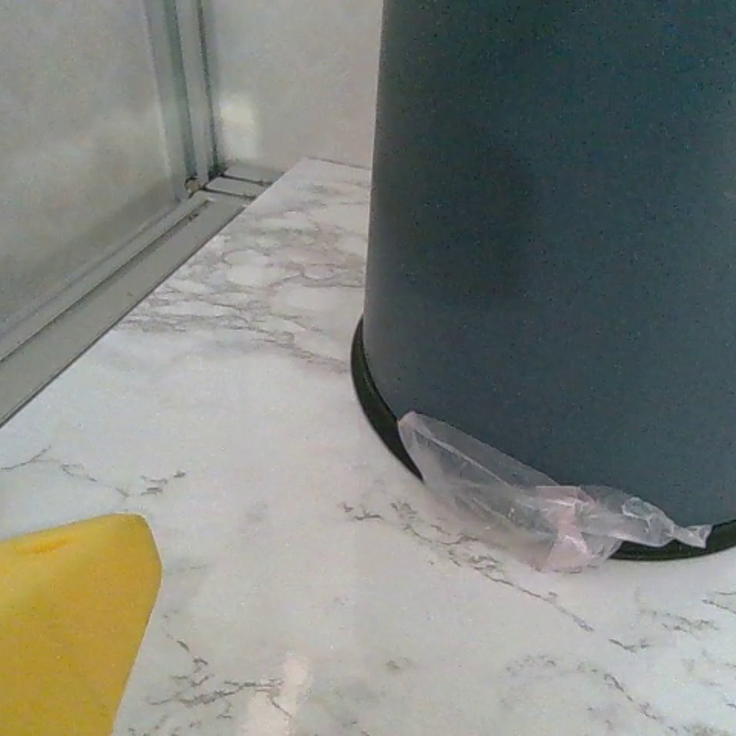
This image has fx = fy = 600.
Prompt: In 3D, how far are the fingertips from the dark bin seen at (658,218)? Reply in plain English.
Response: The straight-line distance between the gripper tips and the dark bin is 9.6cm.

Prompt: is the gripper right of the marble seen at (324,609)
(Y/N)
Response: Y

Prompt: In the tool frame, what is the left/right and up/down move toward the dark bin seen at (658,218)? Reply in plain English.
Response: In gripper coordinates, pointing the fingers straight at the dark bin seen at (658,218) calls for a shift of 4.8cm to the right and 3.2cm up.

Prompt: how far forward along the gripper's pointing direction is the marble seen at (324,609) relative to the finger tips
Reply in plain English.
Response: The approach-axis offset between the TCP and the marble seen at (324,609) is 6.4cm.

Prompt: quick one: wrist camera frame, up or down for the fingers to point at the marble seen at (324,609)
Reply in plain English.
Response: In this camera frame, the fingers aim at the marble seen at (324,609) once they move down.

